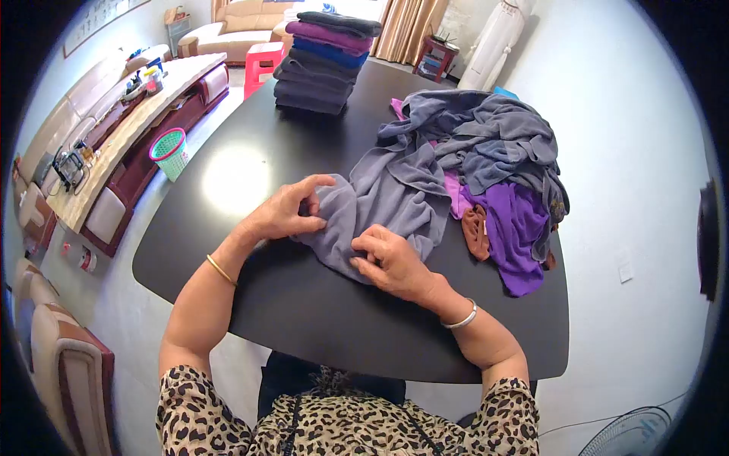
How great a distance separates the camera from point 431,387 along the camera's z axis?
2.843 ft

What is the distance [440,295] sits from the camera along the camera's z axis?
289 mm

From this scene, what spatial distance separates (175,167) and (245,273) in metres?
1.222

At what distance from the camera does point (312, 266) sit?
1.171ft

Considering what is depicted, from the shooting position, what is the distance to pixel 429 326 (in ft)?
1.096

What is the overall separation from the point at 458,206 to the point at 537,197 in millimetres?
182

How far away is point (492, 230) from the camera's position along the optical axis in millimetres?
413

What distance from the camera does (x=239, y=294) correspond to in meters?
0.321

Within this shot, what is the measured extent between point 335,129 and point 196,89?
1.427 metres

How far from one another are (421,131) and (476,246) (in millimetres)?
306

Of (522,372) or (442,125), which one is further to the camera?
(442,125)

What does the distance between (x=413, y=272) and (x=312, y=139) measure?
1.872ft

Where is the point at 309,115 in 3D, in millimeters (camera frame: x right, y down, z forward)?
(-153, -377, 613)

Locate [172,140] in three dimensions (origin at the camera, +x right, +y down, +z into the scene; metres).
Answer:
(-1.176, -0.632, 0.997)

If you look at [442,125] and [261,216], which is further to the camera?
[442,125]

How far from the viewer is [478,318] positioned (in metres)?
0.289

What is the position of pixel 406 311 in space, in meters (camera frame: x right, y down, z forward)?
(0.071, 0.108, 0.344)

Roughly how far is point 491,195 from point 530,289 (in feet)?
0.737

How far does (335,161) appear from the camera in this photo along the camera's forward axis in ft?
2.465

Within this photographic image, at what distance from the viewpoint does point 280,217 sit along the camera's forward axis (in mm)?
289
